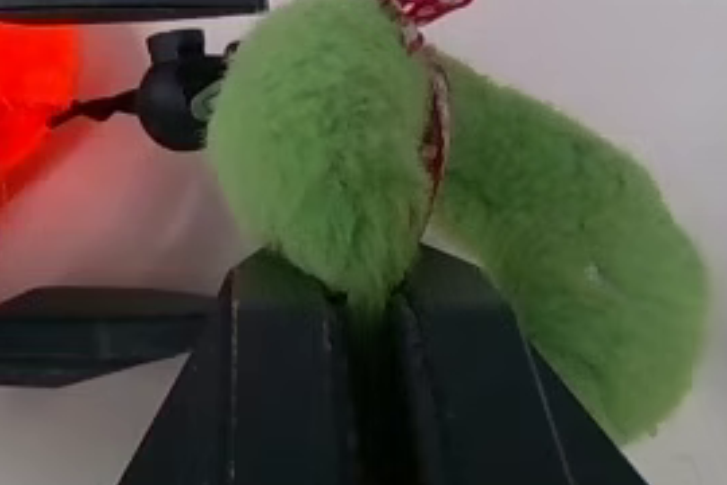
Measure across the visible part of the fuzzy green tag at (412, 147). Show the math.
True size: about 5.6 cm
Edge pixels: (244, 38), (704, 338)
Size in the image = sqrt((704 - 244)^2 + (338 - 38)^2) = 549 px
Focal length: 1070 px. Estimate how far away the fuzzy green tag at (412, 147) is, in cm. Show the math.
Depth = focal length * true size / size in the image = 1070 * 5.6 / 549 = 10.9 cm
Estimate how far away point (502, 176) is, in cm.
10.9
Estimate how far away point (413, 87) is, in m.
0.095
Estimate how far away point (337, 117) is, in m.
0.089
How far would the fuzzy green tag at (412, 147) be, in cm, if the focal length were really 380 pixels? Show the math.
Depth = focal length * true size / size in the image = 380 * 5.6 / 549 = 3.9 cm
